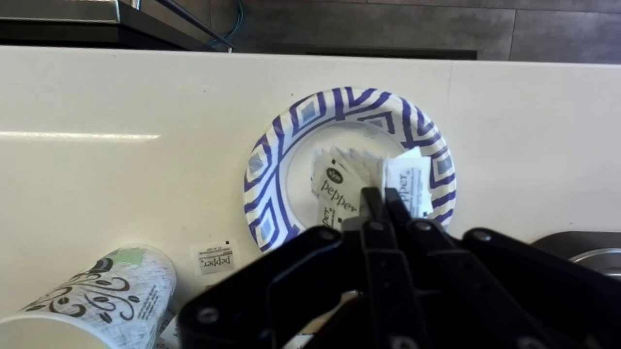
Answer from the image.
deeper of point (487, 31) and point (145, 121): Point (487, 31).
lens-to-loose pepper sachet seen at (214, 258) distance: 29 cm.
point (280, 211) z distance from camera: 27 cm.
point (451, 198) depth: 26 cm.
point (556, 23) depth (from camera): 113 cm.
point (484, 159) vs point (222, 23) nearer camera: Point (484, 159).
